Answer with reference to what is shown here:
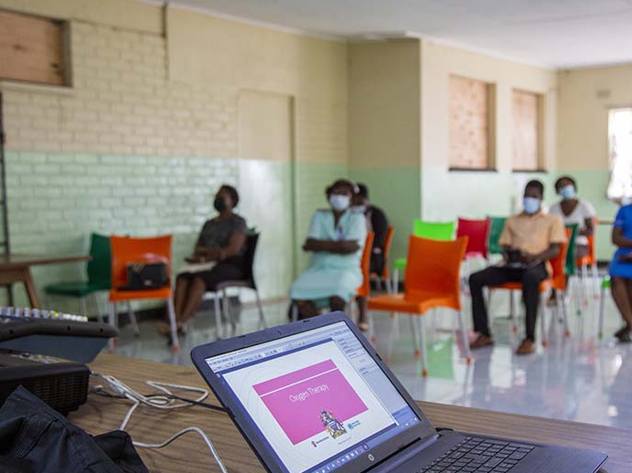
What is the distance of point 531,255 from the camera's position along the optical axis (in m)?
5.78

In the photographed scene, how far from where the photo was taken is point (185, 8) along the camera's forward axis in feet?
24.2

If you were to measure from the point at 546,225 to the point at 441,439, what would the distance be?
190 inches

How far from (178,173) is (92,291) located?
185 cm

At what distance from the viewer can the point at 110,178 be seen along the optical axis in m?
6.89

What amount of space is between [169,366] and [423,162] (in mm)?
7137

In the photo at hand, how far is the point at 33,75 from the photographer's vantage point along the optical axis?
6.36m

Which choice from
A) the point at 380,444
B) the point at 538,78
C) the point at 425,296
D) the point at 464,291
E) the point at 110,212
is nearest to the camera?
the point at 380,444

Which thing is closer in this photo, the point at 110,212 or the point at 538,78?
the point at 110,212

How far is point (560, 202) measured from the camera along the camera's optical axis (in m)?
7.36

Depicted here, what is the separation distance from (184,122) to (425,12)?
2.46 m

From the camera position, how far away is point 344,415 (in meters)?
1.22

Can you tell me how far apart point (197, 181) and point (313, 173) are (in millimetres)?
1671

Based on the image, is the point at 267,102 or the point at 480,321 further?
the point at 267,102

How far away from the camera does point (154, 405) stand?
1.61 meters

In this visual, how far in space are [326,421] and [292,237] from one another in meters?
7.50

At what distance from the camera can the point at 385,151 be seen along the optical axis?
9058 mm

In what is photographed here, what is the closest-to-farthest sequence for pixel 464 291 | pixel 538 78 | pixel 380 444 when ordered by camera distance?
1. pixel 380 444
2. pixel 464 291
3. pixel 538 78

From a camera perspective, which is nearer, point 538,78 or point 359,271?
point 359,271

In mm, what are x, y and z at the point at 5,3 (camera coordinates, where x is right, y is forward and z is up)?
(-2255, 6027, 1695)

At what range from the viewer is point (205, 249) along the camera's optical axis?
629 cm

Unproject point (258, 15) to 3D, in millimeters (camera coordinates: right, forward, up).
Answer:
(-540, 7732, 2082)

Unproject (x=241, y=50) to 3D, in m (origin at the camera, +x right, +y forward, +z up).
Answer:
(-0.72, 7.96, 1.80)
